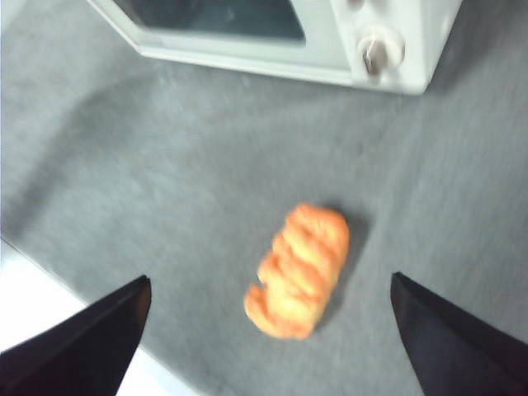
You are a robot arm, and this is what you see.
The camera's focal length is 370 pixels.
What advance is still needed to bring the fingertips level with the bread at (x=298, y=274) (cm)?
14.1
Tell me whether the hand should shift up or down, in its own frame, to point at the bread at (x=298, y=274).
down
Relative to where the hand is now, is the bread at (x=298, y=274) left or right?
right
